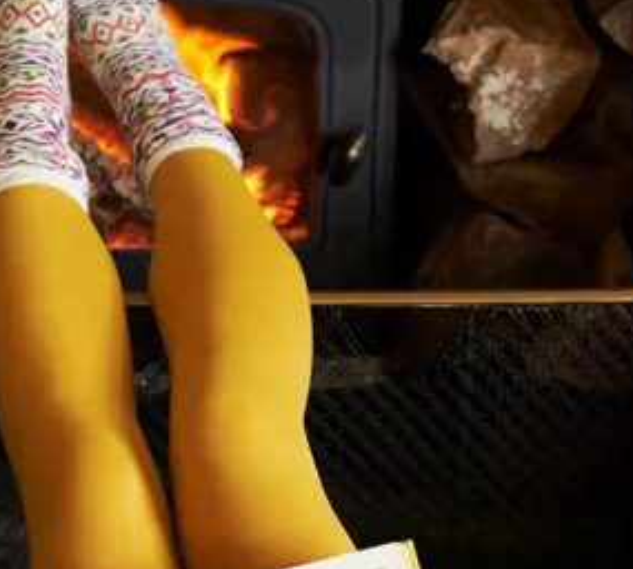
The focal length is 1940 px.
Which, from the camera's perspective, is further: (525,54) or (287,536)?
(525,54)

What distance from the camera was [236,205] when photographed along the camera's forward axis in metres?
1.64

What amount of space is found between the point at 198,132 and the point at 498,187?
433 millimetres

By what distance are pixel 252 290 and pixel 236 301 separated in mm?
19

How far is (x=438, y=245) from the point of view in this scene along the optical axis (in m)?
2.09

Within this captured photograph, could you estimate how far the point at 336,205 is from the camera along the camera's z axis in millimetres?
2062

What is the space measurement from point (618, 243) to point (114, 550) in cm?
81

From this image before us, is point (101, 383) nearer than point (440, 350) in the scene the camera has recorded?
Yes

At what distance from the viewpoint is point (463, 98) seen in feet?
6.68

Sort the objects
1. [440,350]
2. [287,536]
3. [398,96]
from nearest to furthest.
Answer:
[287,536], [440,350], [398,96]

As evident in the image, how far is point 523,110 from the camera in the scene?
6.63ft

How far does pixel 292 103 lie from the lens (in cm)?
209

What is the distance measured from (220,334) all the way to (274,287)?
0.07m

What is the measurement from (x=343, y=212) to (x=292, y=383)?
57 cm

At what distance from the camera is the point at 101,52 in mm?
1855

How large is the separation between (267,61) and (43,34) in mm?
349

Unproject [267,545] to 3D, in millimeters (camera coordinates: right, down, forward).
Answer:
(-35, 189, 1393)

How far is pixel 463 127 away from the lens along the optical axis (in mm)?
2046

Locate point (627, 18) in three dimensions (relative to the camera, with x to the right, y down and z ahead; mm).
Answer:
(323, -275, 2041)

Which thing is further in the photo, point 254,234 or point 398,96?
point 398,96

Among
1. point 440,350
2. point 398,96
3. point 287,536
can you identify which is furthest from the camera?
point 398,96

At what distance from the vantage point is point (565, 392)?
180cm

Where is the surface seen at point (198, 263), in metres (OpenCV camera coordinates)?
(-0.10, -0.02, 1.58)
